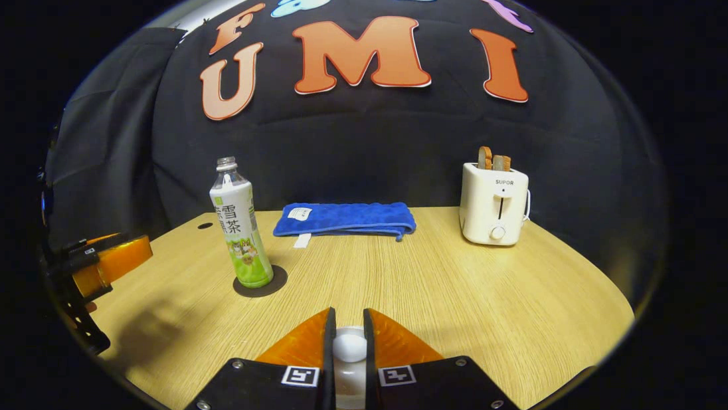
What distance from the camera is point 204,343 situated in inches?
5.97

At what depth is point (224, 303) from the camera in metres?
0.239

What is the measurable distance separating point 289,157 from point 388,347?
65.6 centimetres

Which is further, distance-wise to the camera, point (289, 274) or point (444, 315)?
point (289, 274)

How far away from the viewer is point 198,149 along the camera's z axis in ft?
1.847

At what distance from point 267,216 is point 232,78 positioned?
575mm

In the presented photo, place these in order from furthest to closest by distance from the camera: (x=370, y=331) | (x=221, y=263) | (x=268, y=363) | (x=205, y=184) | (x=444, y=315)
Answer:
(x=205, y=184)
(x=221, y=263)
(x=444, y=315)
(x=370, y=331)
(x=268, y=363)

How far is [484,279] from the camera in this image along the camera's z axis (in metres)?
0.289

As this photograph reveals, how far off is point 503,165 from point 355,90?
45.2cm

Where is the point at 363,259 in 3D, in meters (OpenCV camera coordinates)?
(0.000, 0.116, 0.389)

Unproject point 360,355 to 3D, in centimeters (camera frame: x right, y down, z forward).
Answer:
(0.0, 9.3, 9.0)

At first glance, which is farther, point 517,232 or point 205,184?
point 205,184

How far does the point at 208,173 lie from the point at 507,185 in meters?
0.865

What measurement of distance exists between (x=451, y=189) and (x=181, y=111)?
1.005m

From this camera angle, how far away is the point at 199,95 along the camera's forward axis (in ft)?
1.600

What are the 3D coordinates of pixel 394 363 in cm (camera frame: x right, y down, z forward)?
(1.7, 8.3, 7.3)

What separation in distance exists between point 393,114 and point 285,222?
1.497 ft

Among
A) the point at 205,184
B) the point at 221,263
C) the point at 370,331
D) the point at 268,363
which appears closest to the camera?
the point at 268,363

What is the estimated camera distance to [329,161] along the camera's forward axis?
2.090 ft

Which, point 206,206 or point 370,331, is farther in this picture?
point 206,206

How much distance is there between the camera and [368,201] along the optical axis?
67.8 cm

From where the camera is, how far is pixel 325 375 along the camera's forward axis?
0.208 ft

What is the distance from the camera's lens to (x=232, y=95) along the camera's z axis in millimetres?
520
